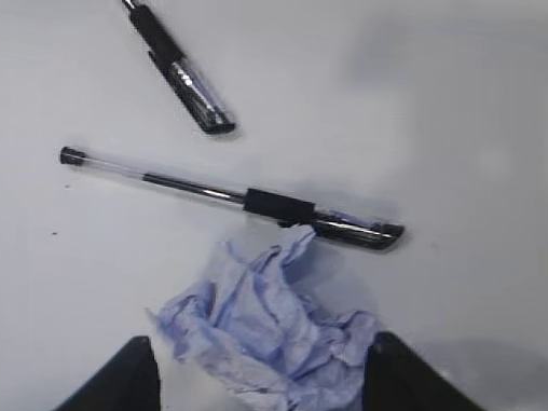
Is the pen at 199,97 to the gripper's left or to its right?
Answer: left
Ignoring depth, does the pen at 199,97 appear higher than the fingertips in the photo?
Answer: yes
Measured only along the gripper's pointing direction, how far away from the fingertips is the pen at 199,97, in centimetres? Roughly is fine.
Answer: 14 centimetres
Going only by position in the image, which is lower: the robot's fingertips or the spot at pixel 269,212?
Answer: the robot's fingertips
